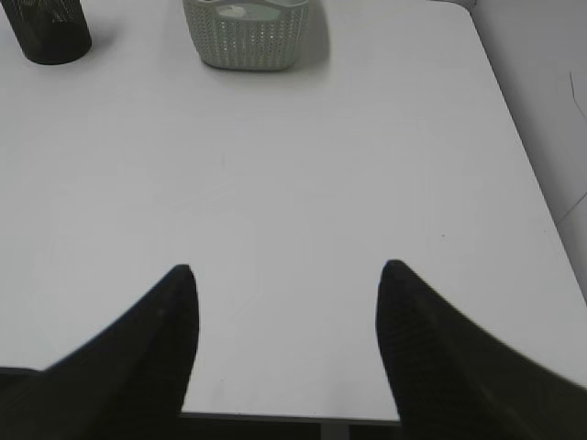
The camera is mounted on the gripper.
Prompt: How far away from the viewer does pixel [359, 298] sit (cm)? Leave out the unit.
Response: 36.7

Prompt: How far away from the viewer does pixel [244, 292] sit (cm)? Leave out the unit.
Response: 36.3

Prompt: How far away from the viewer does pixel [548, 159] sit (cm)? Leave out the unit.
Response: 49.1

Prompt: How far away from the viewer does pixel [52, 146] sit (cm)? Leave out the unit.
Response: 44.7

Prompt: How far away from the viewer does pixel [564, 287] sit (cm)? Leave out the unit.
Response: 38.7

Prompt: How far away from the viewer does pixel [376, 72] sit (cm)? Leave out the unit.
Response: 55.3

